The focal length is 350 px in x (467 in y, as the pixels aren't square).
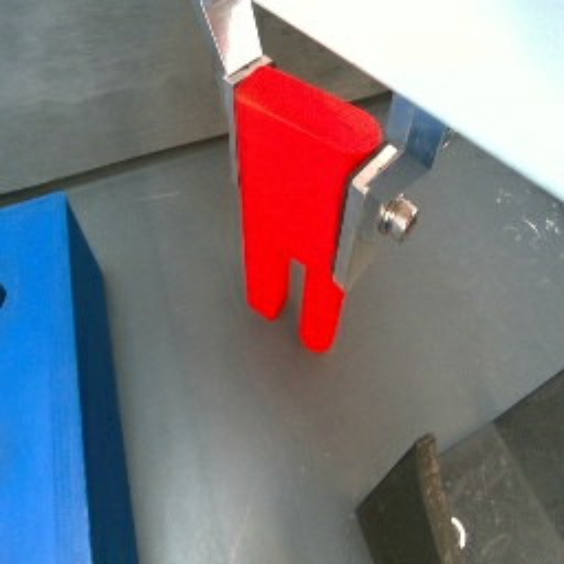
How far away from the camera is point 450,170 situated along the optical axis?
26.2cm

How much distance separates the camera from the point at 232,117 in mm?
134

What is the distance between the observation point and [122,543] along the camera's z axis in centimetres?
12.9

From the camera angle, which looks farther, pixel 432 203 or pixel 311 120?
pixel 432 203

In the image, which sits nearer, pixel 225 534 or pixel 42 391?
pixel 42 391

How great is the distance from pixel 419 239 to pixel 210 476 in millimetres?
171

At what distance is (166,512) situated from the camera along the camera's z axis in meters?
0.153

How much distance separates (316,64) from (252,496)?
238 millimetres

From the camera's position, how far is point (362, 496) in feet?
0.518

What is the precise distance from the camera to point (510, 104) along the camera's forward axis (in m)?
0.063

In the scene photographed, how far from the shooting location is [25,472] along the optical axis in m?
0.112

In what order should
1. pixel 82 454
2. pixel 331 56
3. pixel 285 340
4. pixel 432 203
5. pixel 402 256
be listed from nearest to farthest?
pixel 82 454, pixel 285 340, pixel 402 256, pixel 432 203, pixel 331 56

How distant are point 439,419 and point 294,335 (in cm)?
8.2

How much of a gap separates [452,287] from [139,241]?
0.199 m

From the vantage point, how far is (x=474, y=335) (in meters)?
0.198

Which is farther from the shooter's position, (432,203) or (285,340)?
(432,203)

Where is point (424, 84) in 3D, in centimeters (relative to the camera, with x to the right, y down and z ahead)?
(3.1, -3.2, 7.2)

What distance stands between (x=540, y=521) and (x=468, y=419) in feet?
0.131

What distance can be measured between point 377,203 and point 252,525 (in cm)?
11.7

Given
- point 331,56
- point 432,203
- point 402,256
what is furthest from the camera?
point 331,56

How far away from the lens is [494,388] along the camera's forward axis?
18.3 cm

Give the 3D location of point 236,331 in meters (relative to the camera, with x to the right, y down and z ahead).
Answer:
(-0.022, 0.020, 0.195)

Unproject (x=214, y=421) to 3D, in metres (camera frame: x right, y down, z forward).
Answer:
(-0.030, 0.051, 0.172)
